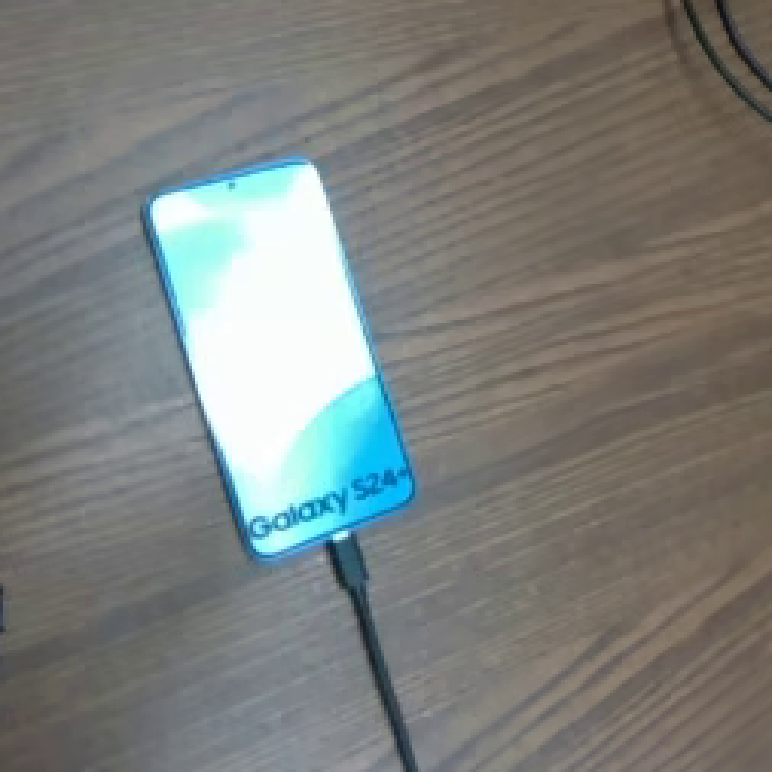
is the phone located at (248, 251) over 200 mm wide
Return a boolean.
False
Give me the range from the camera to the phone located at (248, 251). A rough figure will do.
421 mm.
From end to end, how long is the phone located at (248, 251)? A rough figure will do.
156 mm.
